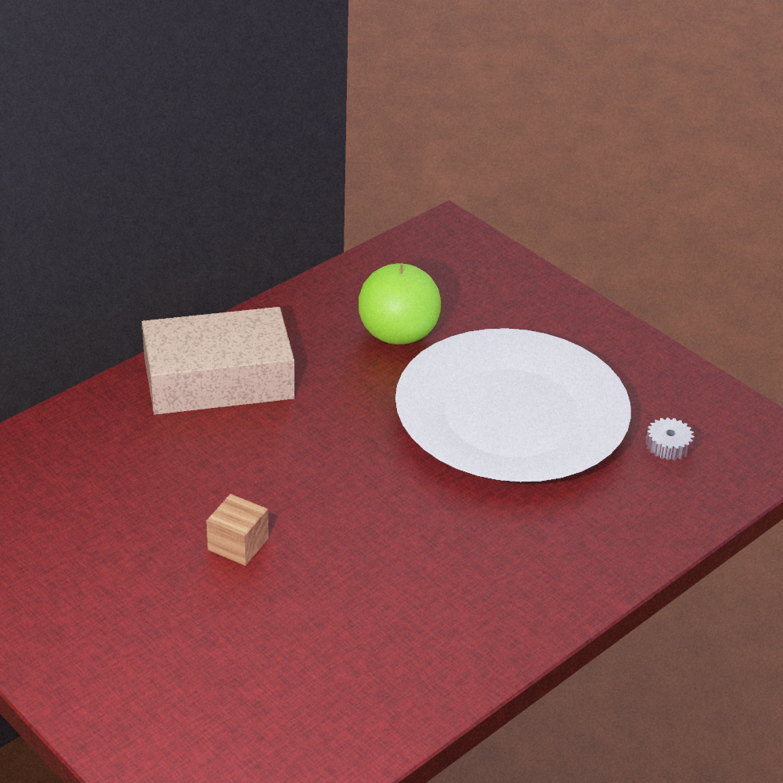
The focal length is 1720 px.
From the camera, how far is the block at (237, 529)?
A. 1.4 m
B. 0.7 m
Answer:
A.
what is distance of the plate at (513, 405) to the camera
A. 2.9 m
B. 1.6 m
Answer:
B.
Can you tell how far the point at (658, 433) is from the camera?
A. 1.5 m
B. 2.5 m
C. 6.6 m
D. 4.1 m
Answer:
A.
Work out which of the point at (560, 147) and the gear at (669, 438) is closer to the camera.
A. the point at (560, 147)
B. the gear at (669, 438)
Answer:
B.
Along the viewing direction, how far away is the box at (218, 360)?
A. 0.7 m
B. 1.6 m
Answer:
B.
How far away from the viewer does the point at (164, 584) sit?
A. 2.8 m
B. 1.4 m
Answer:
B.
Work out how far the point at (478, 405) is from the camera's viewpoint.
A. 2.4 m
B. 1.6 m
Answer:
B.
